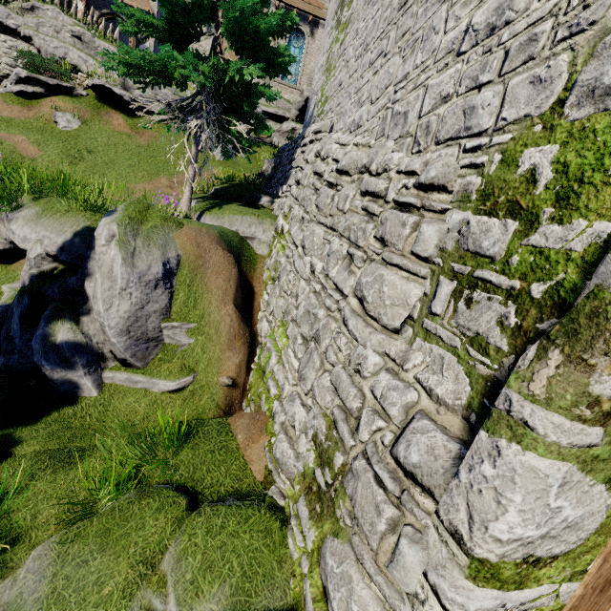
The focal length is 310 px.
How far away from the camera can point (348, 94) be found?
23.3 feet

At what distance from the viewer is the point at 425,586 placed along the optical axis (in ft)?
6.68

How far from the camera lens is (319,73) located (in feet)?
39.2

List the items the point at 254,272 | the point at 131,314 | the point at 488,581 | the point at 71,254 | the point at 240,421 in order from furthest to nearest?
the point at 254,272 → the point at 71,254 → the point at 131,314 → the point at 240,421 → the point at 488,581

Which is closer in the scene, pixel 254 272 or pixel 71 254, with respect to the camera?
pixel 71 254

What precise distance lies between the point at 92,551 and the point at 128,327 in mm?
3074

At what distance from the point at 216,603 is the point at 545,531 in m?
2.96

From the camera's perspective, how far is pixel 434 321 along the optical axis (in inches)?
110

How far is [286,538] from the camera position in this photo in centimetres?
327

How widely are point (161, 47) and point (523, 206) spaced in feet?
26.1

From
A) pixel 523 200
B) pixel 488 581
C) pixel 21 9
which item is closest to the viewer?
pixel 488 581

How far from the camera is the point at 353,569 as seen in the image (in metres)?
2.51

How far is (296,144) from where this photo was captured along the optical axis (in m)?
11.1

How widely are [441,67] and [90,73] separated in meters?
21.9

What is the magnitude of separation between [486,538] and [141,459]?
400cm

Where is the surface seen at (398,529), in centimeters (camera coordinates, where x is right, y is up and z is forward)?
(70, -169, 230)

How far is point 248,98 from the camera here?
9.59 meters

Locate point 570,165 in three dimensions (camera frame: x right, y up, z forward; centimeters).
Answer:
(160, 85, 185)

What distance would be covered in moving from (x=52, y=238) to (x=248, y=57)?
707 centimetres

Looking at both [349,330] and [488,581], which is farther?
[349,330]

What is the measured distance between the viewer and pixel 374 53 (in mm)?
5824

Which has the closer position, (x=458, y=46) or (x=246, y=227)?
(x=458, y=46)

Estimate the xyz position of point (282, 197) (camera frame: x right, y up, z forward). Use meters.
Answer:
(-0.79, 3.67, 10.35)
